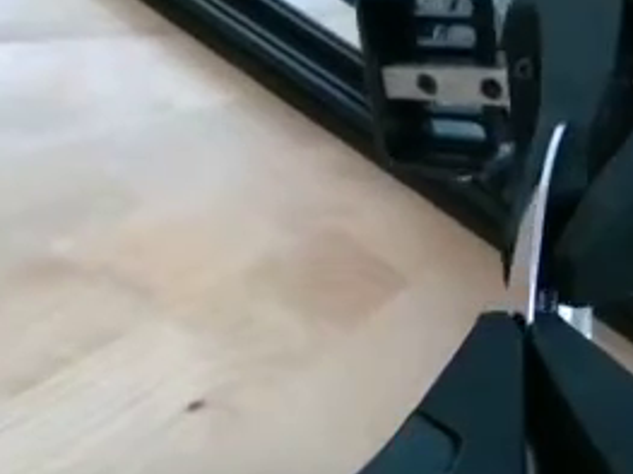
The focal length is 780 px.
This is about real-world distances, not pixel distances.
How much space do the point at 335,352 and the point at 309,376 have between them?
17 millimetres

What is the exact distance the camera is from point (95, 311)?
0.887ft

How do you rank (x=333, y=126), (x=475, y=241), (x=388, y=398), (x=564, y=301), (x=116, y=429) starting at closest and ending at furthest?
(x=564, y=301) < (x=116, y=429) < (x=388, y=398) < (x=475, y=241) < (x=333, y=126)

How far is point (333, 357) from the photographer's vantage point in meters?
0.288

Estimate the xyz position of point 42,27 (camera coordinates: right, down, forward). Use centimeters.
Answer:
(-13.4, -10.5, 40.9)

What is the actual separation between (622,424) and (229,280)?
241 mm

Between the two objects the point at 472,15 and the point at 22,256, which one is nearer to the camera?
the point at 472,15

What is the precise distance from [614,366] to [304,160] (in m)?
0.313

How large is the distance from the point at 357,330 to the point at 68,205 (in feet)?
0.386

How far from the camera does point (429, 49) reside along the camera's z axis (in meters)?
0.209

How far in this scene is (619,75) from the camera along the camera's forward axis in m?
0.156

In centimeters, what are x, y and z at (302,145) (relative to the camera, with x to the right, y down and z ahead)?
(-0.6, -4.6, 40.0)

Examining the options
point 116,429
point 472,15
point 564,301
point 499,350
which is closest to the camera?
point 499,350

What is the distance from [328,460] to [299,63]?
0.815ft

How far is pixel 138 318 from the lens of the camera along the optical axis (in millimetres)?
274

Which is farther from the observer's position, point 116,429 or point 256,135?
point 256,135

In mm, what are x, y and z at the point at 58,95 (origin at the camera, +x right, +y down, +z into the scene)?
(-113, -64, 366)

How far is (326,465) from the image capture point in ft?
0.818

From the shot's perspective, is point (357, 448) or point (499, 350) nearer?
point (499, 350)

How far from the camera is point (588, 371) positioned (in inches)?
3.23

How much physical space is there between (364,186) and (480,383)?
311 millimetres

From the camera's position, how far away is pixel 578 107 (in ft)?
0.481

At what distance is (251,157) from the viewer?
0.376m
